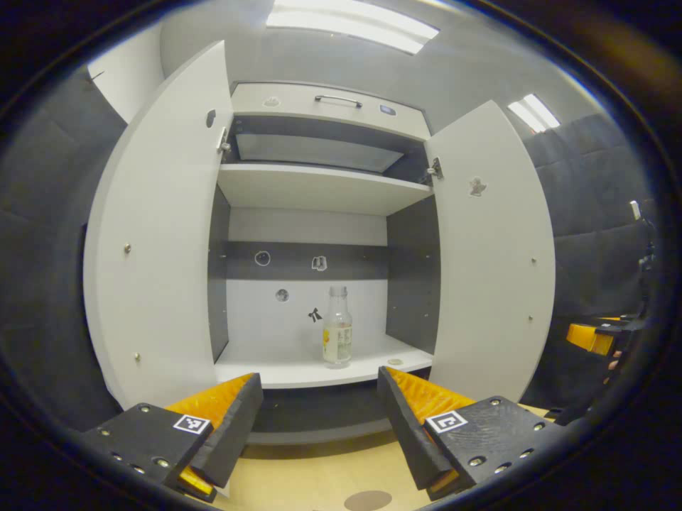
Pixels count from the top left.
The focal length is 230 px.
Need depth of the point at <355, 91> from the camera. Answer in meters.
From the viewpoint of this photo, the point at <355, 91> is 0.462 meters away.
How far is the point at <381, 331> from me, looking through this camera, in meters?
The distance from the camera to the point at <381, 331> is 0.714 meters.
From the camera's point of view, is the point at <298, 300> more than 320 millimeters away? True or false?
true
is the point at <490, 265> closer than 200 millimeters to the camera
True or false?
false
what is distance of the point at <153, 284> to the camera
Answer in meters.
Measured from the camera, the point at <153, 284> is 0.149 meters away.
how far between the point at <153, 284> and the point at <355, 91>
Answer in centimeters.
Measured point to point, the point at <153, 284> and the point at <355, 91> are 65.4 centimeters apart.
